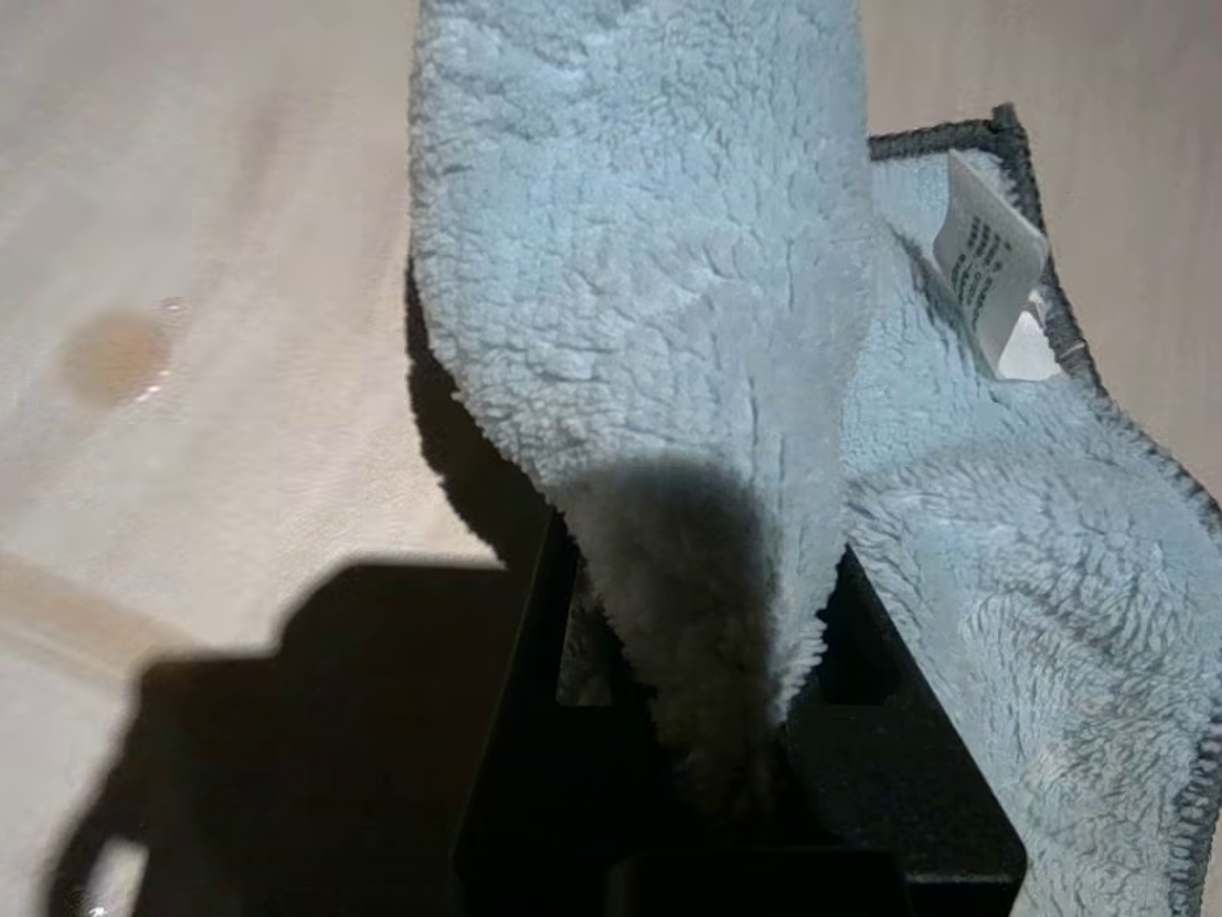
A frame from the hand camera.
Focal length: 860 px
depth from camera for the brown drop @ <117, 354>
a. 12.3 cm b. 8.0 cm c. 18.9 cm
a.

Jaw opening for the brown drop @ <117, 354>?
1.5 cm

